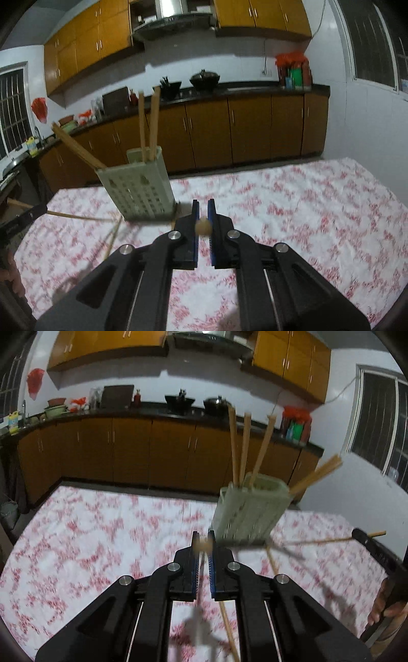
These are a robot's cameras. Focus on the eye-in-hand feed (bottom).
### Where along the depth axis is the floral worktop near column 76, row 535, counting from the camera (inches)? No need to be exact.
The floral worktop near column 76, row 535 sits about 9 inches away.

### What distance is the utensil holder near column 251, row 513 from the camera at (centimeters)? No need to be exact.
Its depth is about 27 centimeters.

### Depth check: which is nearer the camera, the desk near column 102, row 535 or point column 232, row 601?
Point column 232, row 601 is in front.

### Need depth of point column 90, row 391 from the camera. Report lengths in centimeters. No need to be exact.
About 121 centimeters from the camera.

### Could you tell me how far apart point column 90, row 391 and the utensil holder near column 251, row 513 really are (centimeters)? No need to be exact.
approx 217 centimeters

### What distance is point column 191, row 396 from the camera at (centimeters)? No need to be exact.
It's roughly 157 centimeters from the lens.

